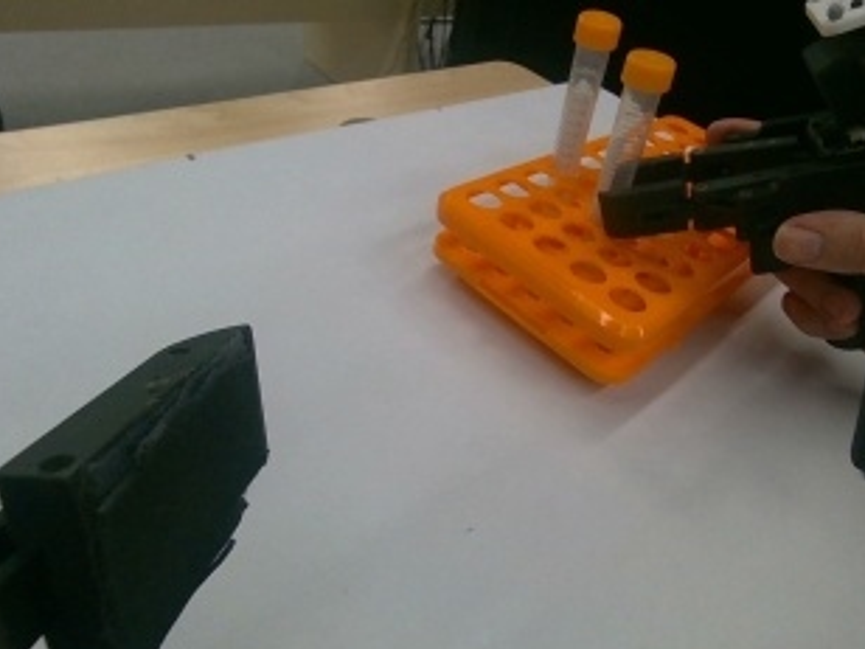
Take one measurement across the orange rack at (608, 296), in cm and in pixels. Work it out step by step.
Physical span ~ 12.8 cm
Edge pixels: (487, 176), (689, 327)
Span in the image = sqrt((689 - 487)**2 + (327 - 176)**2) = 252 px
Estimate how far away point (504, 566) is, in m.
0.218
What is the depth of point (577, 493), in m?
0.248
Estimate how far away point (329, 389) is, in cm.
25.9
